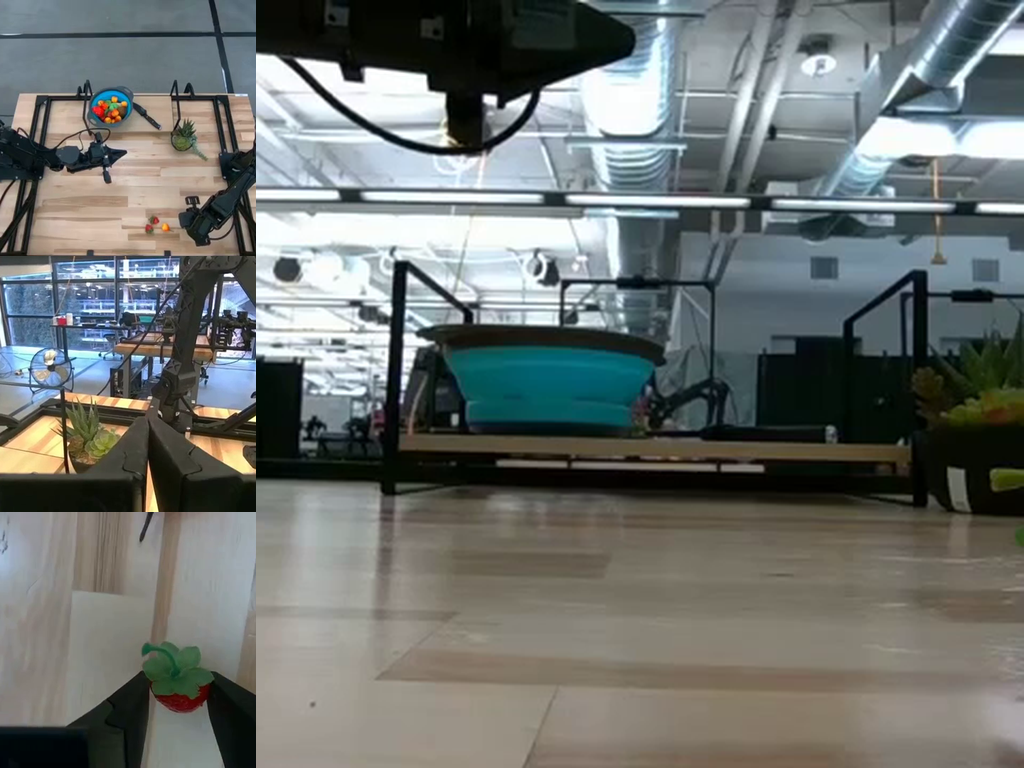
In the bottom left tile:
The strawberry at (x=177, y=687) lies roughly 0.5 inches from the fingertips.
